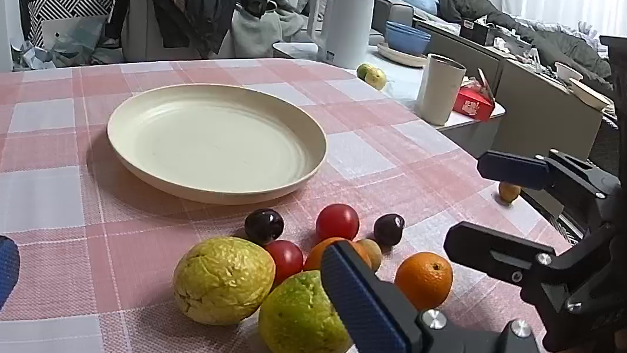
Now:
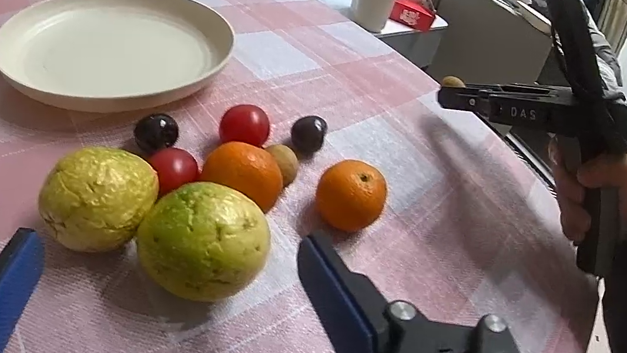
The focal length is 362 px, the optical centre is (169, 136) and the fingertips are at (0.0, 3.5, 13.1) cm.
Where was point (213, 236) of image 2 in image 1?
[328, 313]
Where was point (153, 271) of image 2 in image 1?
[272, 340]
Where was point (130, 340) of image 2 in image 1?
out of view
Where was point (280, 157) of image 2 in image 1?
[369, 250]
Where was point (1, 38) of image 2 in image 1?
[114, 122]
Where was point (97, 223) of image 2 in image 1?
[231, 300]
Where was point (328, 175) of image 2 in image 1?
[406, 264]
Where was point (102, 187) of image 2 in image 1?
[239, 271]
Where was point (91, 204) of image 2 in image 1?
[229, 285]
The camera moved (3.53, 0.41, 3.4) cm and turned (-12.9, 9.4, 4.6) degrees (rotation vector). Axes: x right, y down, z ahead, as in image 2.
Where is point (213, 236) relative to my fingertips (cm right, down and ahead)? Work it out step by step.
In image 1: (328, 313)
Lens distortion: too large to triangulate
Depth ~ 12.6 cm
Right of the camera = (x - centre x) * depth / focal length = (213 - 169) * 12.6 / 362 = 1.5 cm
Down from the camera = (y - centre y) * depth / focal length = (236 - 136) * 12.6 / 362 = 3.5 cm
Offset = (right, down, depth) - fingertips = (1.5, 3.5, 12.6) - (0.0, 3.5, 13.1) = (1.5, 0.0, -0.5) cm
Between the fingers? yes
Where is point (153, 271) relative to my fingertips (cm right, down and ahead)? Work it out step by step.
In image 1: (272, 340)
Lens distortion: too large to triangulate
Depth ~ 13.7 cm
Right of the camera ~ -0.6 cm
Down from the camera ~ 5.3 cm
Offset = (right, down, depth) - fingertips = (-0.6, 5.3, 13.7) - (0.0, 3.5, 13.1) = (-0.6, 1.8, 0.6) cm
Between the fingers? no
